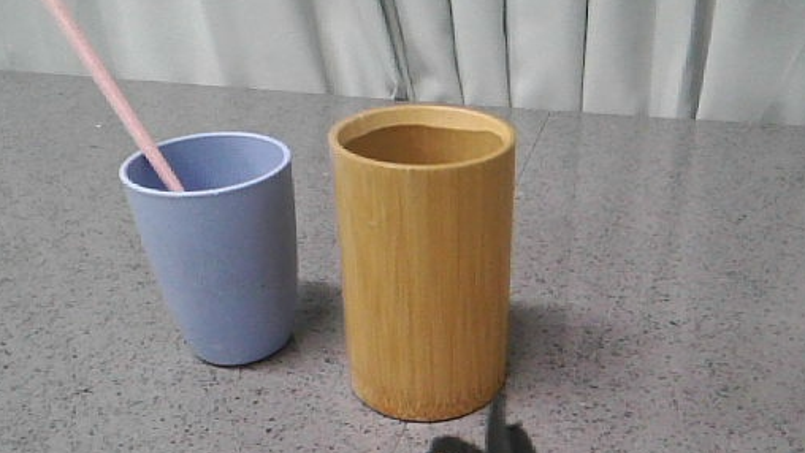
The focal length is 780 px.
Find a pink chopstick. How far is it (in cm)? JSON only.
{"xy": [94, 60], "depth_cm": 36.8}
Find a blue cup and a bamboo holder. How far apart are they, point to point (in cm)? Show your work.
Blue cup: pixel (213, 249), depth ≈ 36.4 cm
Bamboo holder: pixel (422, 282), depth ≈ 33.2 cm
Difference across the image ≈ 10.0 cm
Depth difference = 36.4 − 33.2 = 3.2 cm
Total distance = √(difference across the image² + depth difference²) = √(10.0² + 3.2²) = 10.5 cm
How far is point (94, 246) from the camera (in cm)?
53.2
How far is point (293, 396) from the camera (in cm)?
39.0
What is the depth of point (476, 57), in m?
0.764
